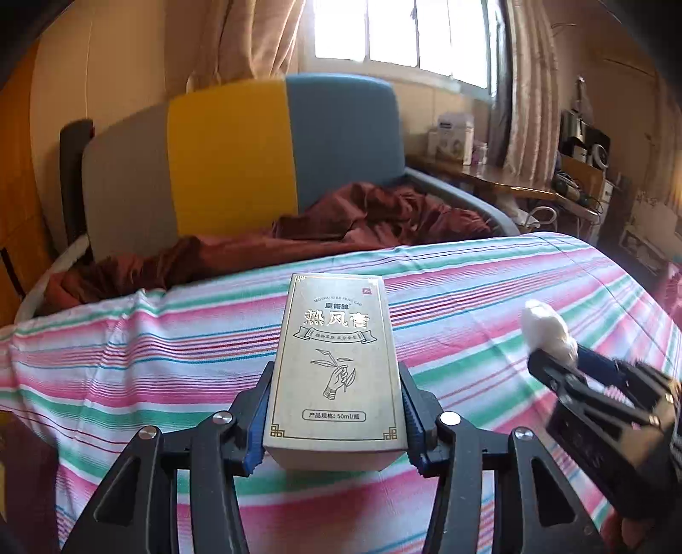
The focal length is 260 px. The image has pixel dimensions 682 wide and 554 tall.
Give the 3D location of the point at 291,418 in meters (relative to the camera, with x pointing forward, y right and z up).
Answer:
(0.086, -0.016, -0.043)

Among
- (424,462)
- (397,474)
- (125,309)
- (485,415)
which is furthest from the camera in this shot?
(125,309)

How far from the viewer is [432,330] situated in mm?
210

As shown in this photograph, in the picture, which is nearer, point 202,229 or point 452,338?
point 452,338

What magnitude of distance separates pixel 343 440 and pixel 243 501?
8.1cm

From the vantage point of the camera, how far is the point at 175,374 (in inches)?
6.46

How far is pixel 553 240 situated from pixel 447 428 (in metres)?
0.543

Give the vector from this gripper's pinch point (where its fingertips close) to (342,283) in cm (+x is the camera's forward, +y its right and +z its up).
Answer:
(0.9, 0.5, 4.2)

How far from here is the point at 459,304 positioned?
0.779ft

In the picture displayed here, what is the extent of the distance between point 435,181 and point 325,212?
470 mm

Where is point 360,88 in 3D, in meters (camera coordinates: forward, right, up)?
(0.649, 0.085, 0.683)

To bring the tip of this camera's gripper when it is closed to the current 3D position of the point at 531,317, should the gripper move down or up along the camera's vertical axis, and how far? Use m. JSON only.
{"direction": "up", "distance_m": 0.021}

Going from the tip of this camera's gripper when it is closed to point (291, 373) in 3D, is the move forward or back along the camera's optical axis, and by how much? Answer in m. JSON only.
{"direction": "back", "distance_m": 0.031}

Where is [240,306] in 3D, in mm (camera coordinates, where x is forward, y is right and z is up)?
(234, -89, -8)

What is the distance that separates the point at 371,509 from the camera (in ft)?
0.332

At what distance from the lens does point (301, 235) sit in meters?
0.421

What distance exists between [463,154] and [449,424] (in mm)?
1170

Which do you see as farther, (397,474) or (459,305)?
(459,305)

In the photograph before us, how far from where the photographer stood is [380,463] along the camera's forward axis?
0.300ft

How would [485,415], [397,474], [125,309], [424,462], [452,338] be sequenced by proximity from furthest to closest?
[125,309] → [452,338] → [485,415] → [397,474] → [424,462]

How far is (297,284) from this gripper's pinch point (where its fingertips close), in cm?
4.7

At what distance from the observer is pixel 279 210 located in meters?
0.743

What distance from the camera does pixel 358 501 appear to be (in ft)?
0.346

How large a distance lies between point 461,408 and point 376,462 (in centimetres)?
9.2

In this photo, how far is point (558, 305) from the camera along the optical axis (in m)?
0.230

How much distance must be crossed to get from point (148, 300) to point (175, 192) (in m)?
0.558
